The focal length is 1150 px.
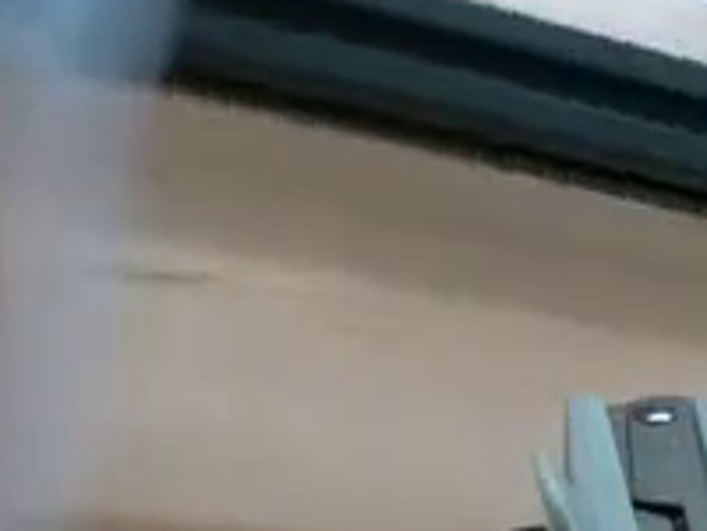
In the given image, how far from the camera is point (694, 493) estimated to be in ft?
0.336

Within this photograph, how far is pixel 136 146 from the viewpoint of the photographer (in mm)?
198

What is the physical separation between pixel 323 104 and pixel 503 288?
1.71 inches

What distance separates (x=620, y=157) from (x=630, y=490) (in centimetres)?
10.2

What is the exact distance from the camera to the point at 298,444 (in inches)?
7.60

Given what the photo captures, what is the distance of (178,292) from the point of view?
0.641ft

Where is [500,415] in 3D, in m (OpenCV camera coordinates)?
(0.026, 0.026, 0.197)

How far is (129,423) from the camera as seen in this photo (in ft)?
0.625

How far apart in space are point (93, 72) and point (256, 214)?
3.3 cm

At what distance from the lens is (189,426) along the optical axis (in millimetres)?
192

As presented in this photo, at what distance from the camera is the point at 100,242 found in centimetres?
19.5

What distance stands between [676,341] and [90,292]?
10.1cm

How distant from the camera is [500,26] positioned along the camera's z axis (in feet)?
0.633

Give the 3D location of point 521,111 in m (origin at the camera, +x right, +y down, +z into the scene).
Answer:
(0.029, -0.025, 0.192)

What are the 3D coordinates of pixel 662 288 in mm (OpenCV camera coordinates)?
(57, 4, 205)

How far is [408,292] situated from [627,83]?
5.2cm

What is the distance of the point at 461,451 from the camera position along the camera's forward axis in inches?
7.68

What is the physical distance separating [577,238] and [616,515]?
11.0 centimetres
